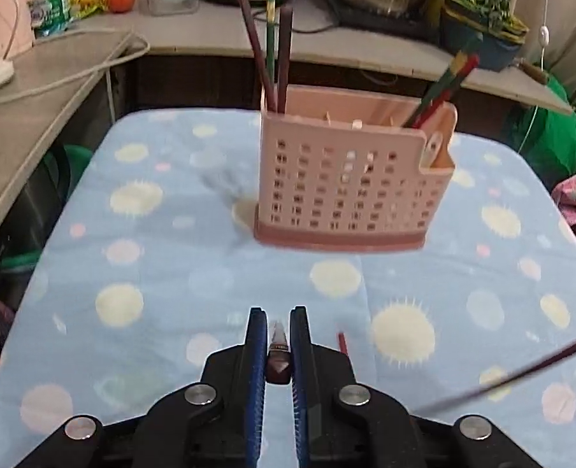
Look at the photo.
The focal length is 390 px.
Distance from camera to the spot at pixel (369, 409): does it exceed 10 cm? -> No
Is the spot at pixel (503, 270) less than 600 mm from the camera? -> Yes
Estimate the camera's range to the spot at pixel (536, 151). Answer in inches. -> 38.4
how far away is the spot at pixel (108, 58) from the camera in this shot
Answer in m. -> 0.539
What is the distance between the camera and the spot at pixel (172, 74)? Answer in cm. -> 82.0
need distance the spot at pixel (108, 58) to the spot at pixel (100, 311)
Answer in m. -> 0.433
